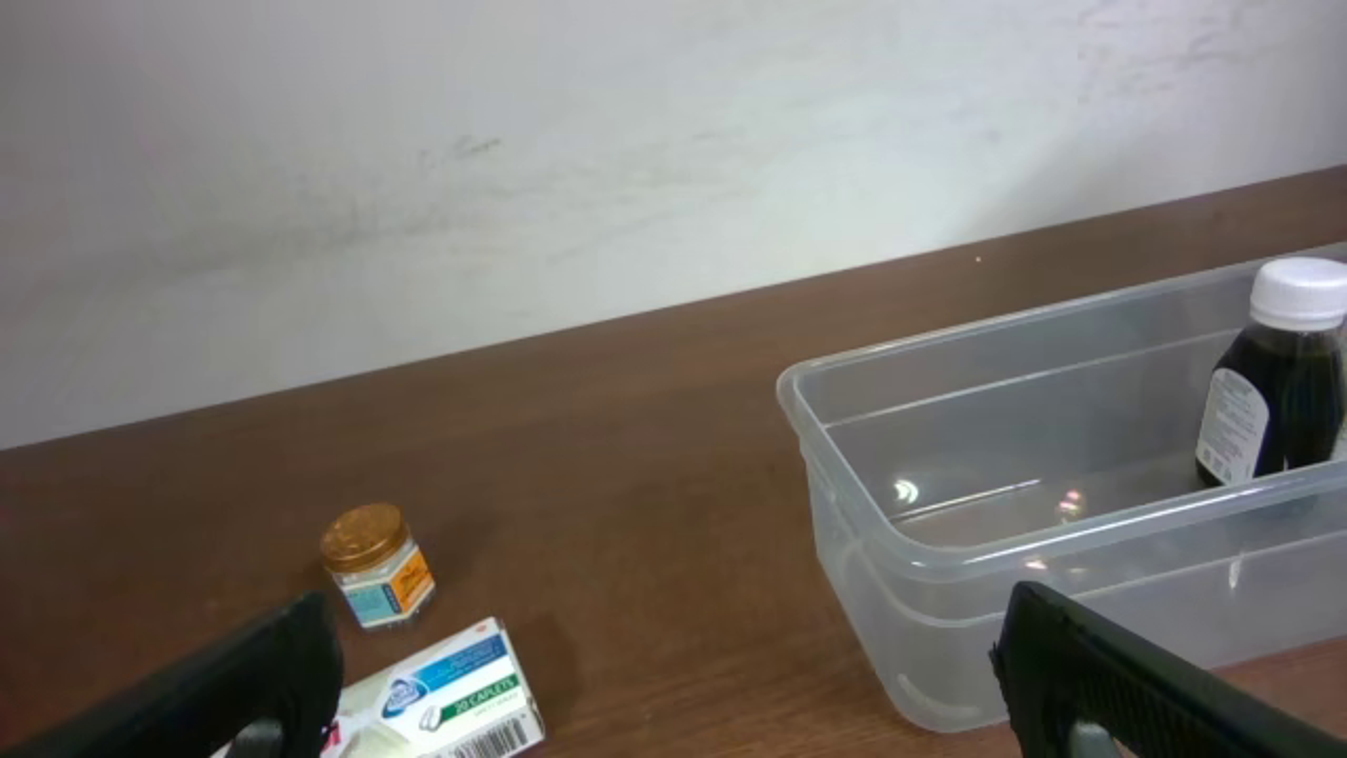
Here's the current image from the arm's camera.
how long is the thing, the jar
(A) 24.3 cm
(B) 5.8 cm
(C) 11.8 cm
(B)
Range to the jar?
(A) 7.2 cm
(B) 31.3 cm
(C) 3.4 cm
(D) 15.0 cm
(B)
